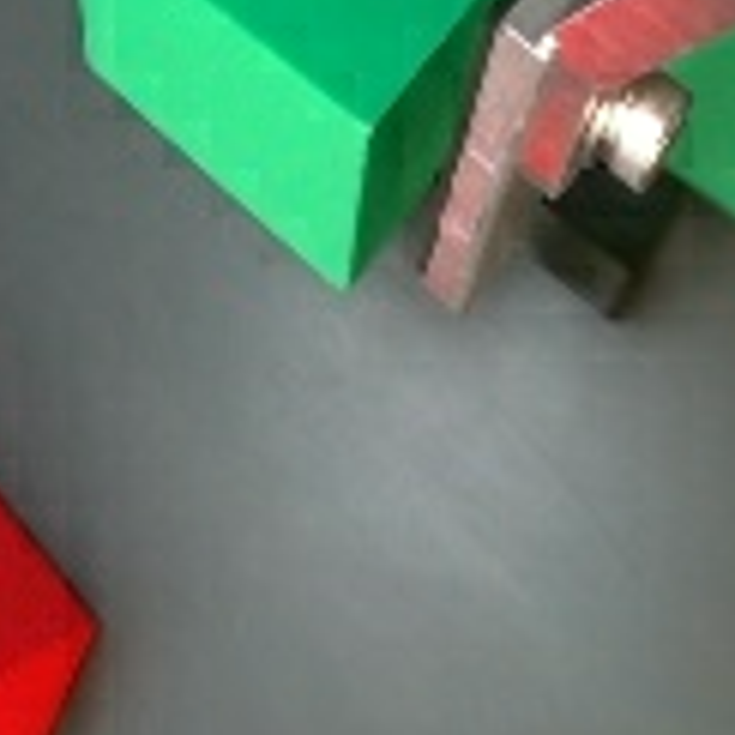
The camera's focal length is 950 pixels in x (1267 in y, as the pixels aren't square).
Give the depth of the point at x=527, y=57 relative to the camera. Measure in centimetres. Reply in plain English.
Measured from the camera, the point at x=527, y=57 is 11 centimetres away.
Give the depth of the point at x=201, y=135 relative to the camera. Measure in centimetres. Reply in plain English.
Measured from the camera, the point at x=201, y=135 is 16 centimetres away.
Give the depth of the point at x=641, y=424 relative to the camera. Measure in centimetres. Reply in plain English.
Measured from the camera, the point at x=641, y=424 is 22 centimetres away.
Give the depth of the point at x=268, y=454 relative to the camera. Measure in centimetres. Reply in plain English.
Measured from the camera, the point at x=268, y=454 is 24 centimetres away.
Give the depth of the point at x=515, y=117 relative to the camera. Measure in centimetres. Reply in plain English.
Measured from the camera, the point at x=515, y=117 is 12 centimetres away.
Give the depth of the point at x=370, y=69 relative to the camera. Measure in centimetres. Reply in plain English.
Measured from the camera, the point at x=370, y=69 is 14 centimetres away.
